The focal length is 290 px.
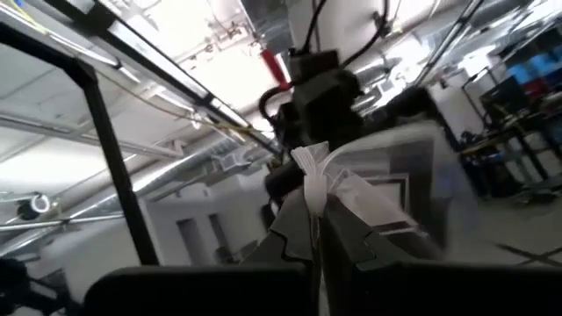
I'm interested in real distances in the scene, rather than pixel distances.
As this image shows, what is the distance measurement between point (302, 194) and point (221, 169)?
17.778ft

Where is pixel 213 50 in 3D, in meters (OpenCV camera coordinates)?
(-0.708, -1.111, 2.912)

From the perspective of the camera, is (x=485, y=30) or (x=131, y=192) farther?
(x=485, y=30)

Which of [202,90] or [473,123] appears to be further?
[473,123]

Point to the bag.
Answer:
[318,179]

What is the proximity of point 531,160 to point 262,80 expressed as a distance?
3.512m

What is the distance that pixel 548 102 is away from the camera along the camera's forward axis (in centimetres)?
340.0

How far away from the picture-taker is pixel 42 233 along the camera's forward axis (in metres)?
4.098

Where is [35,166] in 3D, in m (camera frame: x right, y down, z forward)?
(-2.892, 0.088, 3.290)

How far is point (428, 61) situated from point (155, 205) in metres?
5.333

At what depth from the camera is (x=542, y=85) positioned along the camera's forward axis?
440.0 centimetres

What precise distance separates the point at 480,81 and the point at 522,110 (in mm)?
1764

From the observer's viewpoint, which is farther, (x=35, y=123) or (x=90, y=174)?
(x=90, y=174)

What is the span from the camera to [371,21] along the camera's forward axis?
3.831 meters

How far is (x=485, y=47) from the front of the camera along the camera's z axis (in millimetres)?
5050

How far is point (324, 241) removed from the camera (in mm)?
83

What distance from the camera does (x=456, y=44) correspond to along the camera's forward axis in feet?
14.848

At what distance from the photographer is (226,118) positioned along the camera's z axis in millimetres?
3027
